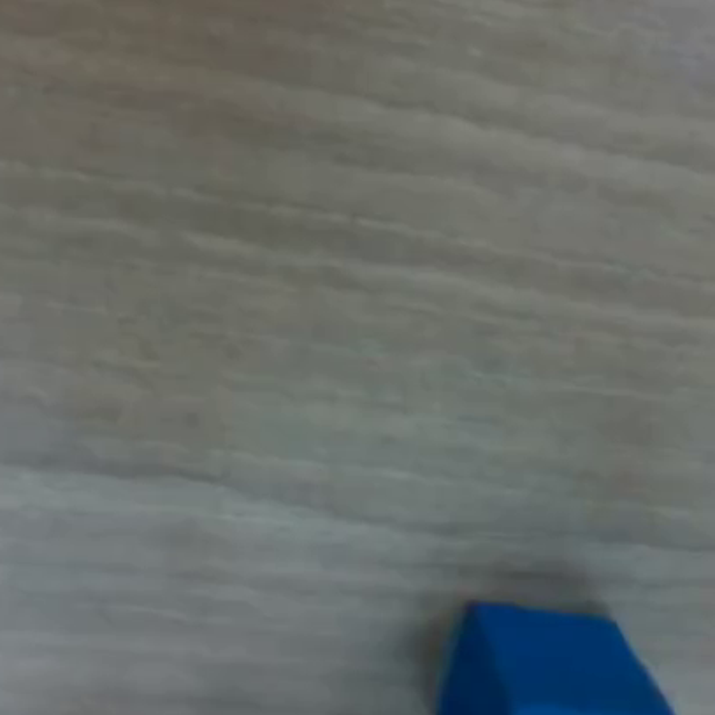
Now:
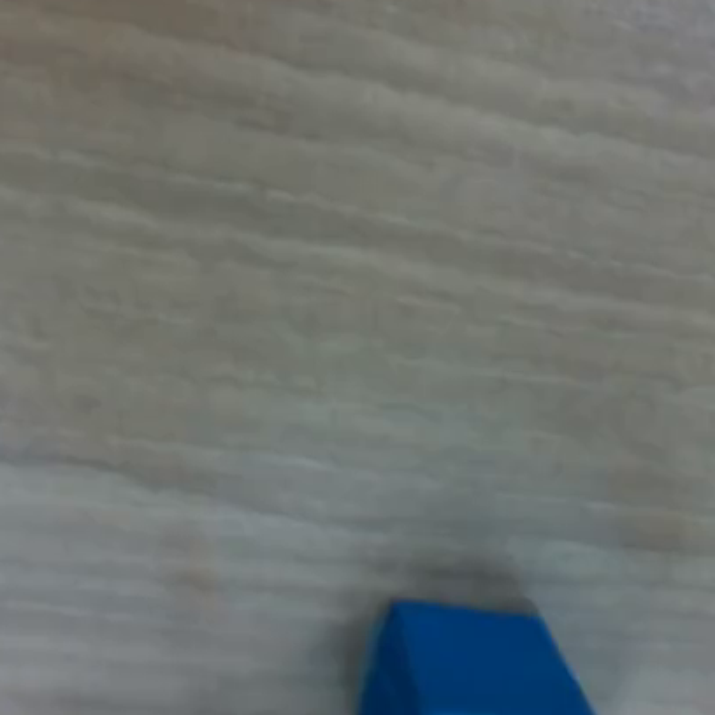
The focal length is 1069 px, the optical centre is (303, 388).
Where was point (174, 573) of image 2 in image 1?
[268, 578]
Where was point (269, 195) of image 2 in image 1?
[363, 224]
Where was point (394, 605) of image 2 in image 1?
[471, 607]
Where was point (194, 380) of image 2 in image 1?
[290, 396]
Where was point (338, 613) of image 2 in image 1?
[420, 616]
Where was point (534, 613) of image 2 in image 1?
[607, 616]
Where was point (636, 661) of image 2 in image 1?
[703, 660]
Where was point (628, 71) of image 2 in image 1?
[696, 104]
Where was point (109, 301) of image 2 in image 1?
[215, 324]
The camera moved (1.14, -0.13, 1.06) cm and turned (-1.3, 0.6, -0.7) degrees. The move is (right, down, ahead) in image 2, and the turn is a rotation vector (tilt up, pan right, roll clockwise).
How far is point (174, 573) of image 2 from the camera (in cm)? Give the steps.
Same point in image 1: (268, 578)
Lens distortion: small
Without the rotation = (268, 578) rotated by (1.3, -0.6, 0.7) degrees = (255, 553)
Disparity in x = 255 - 174 = 81 px
Pixels from centre = 255 - 303 = -48 px
Depth = (focal length * move right - pixels from centre * move ahead) / disparity = (1069 * 1.14 - (-48) * 1.06) / 81 = (1218.66 - (-50.88)) / 81 = 1269.54 / 81 = 15.7 cm
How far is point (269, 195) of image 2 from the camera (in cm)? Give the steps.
Same point in image 1: (363, 224)
Lens distortion: small
Without the rotation = (363, 224) rotated by (1.3, -0.6, 0.7) degrees = (354, 200)
Disparity in x = 354 - 269 = 85 px
Pixels from centre = 354 - 303 = 51 px
Depth = (focal length * move right - pixels from centre * move ahead) / disparity = (1069 * 1.14 - 51 * 1.06) / 85 = (1218.66 - 54.06) / 85 = 1164.6 / 85 = 13.7 cm
